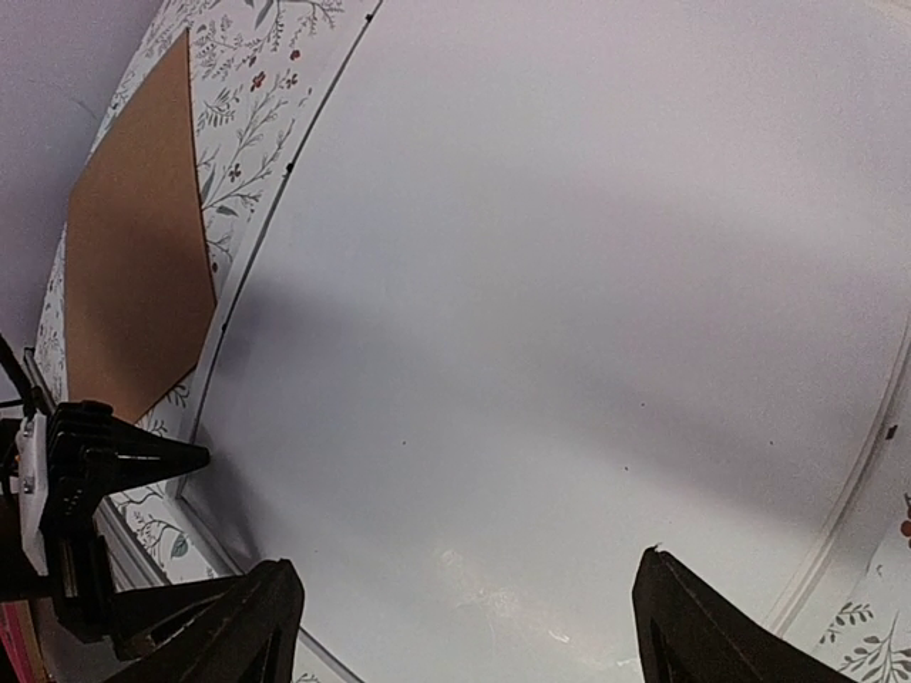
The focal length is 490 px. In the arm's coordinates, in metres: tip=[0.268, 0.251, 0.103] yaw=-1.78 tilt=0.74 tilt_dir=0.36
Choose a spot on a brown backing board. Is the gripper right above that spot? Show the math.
Brown backing board: at (137, 295)
Going straight down, the gripper lands at: (571, 509)
Offset right in the picture ~ -0.347 m
Offset up in the picture ~ 0.138 m
Picture right, in the arm's axes = (cos(yaw), sin(yaw)) = (cos(-1.78), sin(-1.78)) = (-0.208, -0.978)
Picture up, in the arm's axes = (-sin(yaw), cos(yaw)) = (0.978, -0.208)
Move = offset right * picture right + offset up * picture up = -0.347 * (-0.208, -0.978) + 0.138 * (0.978, -0.208) = (0.207, 0.311) m
Goal = tip + move = (0.268, 0.251) + (0.207, 0.311) = (0.475, 0.562) m
Distance to move = sqrt(0.207**2 + 0.311**2) = 0.374 m
Lined up (within 0.02 m)? 0.374 >= 0.02, so no
